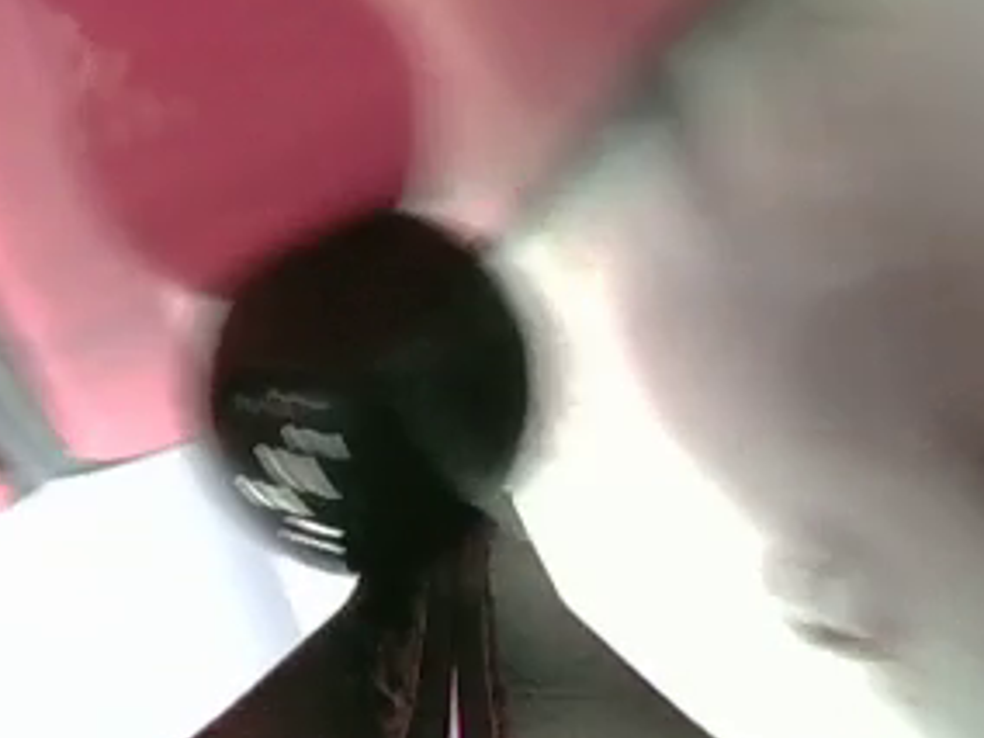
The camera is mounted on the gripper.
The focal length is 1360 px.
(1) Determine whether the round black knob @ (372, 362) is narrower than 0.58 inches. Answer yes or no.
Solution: No
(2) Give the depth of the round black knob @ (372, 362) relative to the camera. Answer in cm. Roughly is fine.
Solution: 11 centimetres or so.
